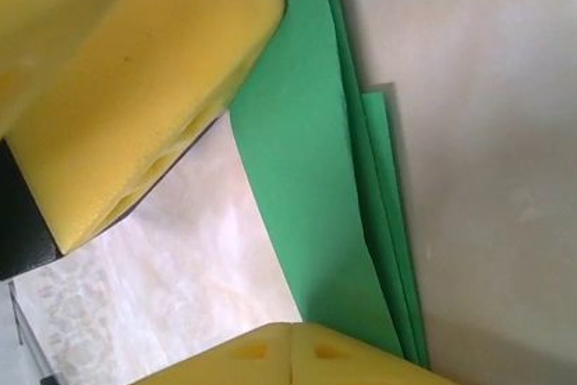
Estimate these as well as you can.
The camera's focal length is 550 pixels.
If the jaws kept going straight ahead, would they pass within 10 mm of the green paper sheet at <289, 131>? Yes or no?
no

